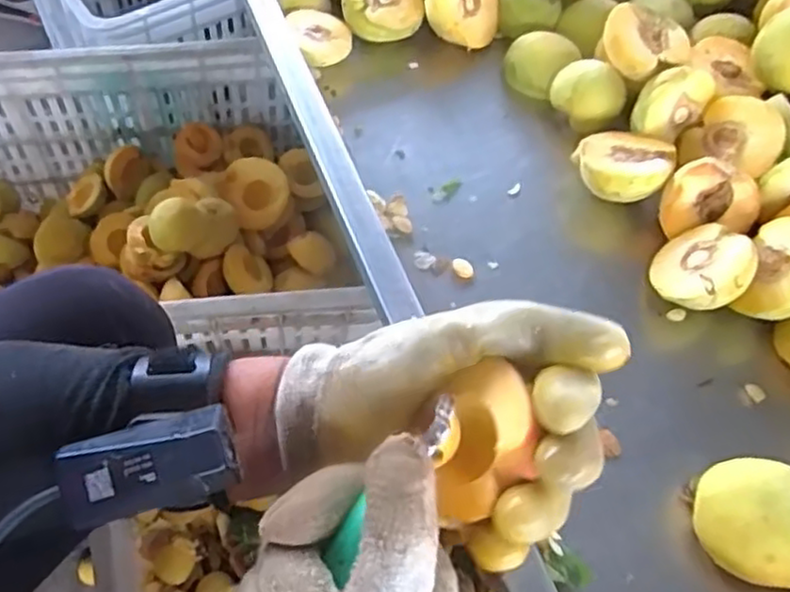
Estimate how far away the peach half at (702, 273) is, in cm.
44.0
